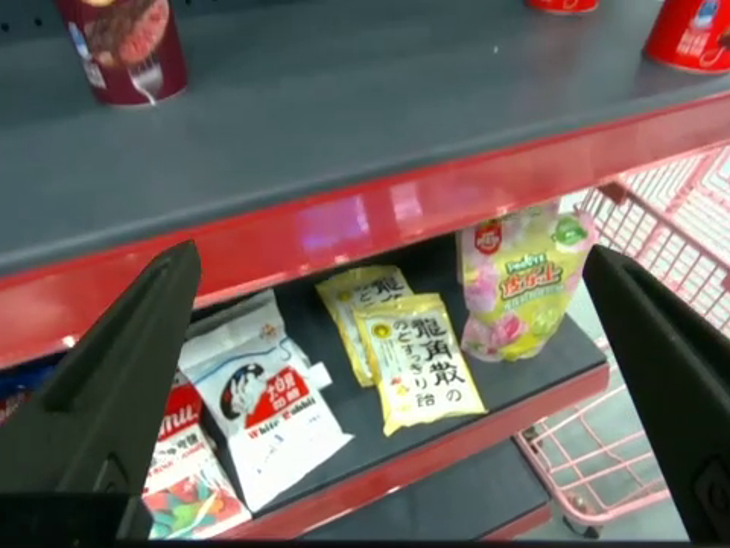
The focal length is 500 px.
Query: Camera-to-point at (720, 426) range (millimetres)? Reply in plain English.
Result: Maybe 79 mm.
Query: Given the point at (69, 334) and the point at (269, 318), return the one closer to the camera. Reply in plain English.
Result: Going with the point at (69, 334).
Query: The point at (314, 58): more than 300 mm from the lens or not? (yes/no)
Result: Yes
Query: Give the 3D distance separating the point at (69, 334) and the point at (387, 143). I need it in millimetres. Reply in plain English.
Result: Around 197 mm.
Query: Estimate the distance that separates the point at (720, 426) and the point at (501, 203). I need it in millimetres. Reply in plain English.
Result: Estimated: 245 mm.
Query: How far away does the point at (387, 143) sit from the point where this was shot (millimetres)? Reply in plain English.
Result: Its depth is about 292 mm.
